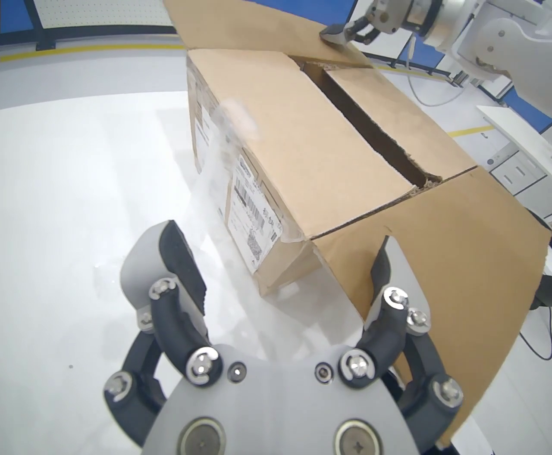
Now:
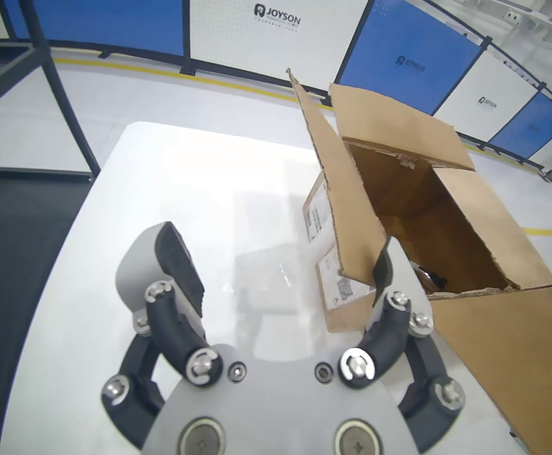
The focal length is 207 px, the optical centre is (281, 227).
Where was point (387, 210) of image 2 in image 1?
hidden
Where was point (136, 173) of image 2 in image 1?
out of view
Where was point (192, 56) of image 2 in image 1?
[44, 25]
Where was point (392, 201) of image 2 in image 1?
hidden
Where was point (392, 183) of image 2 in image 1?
hidden
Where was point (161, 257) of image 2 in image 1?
on the gripper
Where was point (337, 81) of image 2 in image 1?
hidden
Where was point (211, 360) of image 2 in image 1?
on the gripper
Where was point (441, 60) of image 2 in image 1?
out of view
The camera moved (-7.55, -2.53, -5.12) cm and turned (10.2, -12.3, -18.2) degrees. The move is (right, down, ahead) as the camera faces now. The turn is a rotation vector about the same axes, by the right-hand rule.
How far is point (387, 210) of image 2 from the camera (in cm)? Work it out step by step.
Same point in image 1: hidden, so can't triangulate
Depth ≈ 43.8 cm
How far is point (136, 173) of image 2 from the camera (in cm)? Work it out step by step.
Same point in image 1: out of view, so can't triangulate
Depth ≈ 35.6 cm
